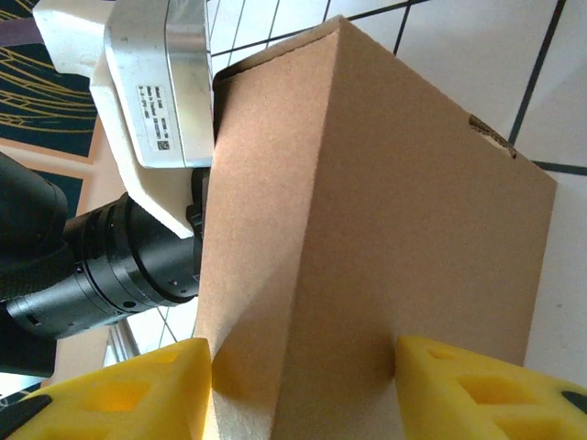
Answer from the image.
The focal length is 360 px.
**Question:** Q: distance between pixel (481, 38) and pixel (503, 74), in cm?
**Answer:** 3.0

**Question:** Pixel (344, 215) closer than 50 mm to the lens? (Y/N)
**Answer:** N

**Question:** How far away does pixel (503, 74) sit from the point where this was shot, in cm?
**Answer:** 19.2

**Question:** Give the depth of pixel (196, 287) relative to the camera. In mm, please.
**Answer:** 160

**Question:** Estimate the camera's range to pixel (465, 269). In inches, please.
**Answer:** 4.6

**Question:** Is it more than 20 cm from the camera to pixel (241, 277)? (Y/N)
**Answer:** N

